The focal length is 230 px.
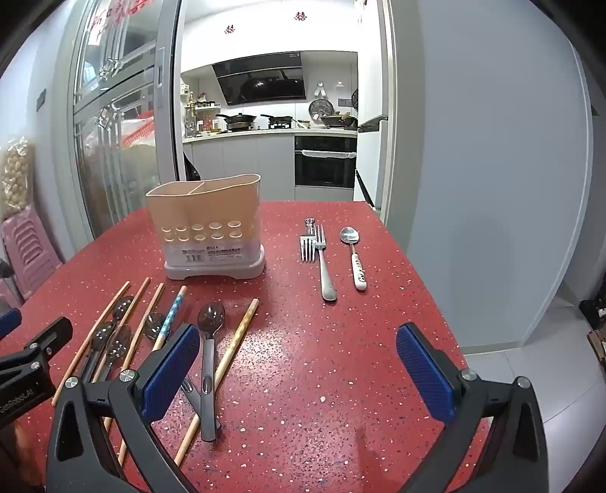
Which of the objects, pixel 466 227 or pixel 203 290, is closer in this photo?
pixel 203 290

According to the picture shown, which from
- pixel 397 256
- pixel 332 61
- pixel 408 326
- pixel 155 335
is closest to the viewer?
pixel 408 326

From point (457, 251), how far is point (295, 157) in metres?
1.714

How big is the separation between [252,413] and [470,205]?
0.607 metres

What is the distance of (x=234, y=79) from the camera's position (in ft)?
6.433

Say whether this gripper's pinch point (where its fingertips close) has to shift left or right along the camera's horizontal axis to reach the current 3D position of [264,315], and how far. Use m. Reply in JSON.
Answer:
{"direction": "left", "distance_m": 0.039}

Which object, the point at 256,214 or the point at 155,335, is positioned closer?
the point at 155,335

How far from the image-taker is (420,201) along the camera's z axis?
49.1 cm

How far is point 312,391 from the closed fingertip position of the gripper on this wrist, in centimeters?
9.2

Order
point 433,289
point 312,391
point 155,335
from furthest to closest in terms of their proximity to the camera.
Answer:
point 433,289, point 155,335, point 312,391

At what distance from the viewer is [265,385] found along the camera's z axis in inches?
7.17

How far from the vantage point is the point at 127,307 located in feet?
0.830

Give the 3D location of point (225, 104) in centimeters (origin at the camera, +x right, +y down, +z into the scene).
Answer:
(-81.6, -177.1, 216.0)

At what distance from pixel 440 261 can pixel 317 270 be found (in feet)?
1.350

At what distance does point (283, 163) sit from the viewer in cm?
196.8

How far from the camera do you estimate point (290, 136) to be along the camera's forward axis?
1.837 meters

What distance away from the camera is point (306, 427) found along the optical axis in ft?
0.481

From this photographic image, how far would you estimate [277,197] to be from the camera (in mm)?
2144

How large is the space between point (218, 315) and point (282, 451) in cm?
15.9

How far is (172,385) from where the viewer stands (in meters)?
0.080

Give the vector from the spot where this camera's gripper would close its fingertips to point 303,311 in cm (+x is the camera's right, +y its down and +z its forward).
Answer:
(0.7, 2.5, 14.0)

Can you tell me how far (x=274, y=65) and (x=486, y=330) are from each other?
2642mm

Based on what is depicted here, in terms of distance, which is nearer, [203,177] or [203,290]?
[203,290]

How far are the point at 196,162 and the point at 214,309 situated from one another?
2.322 meters

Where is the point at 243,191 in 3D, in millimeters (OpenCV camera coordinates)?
(-62, -79, 261)

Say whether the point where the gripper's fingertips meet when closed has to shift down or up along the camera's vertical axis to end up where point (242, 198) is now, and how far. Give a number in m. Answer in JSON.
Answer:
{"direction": "up", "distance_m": 0.108}

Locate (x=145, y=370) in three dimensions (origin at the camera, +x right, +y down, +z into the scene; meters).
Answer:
(-0.060, 0.044, 0.070)
